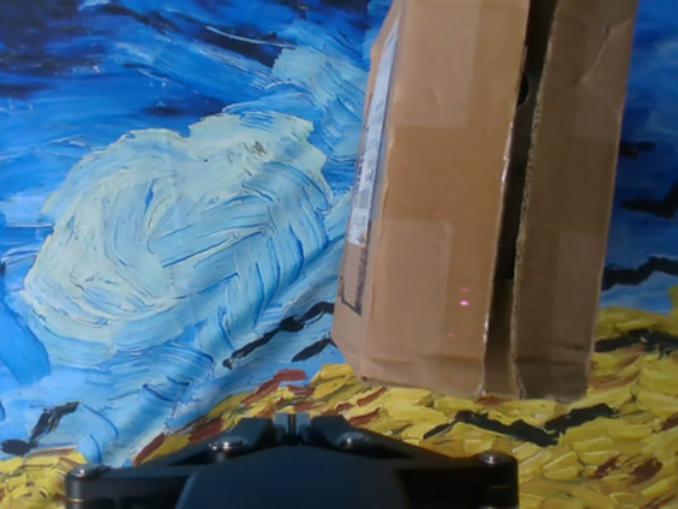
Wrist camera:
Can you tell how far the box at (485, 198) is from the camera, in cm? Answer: 30.4
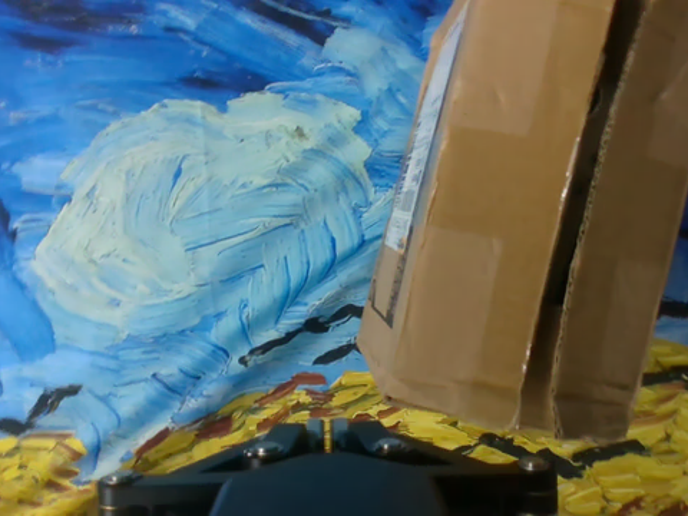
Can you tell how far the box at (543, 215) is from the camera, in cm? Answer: 27.6
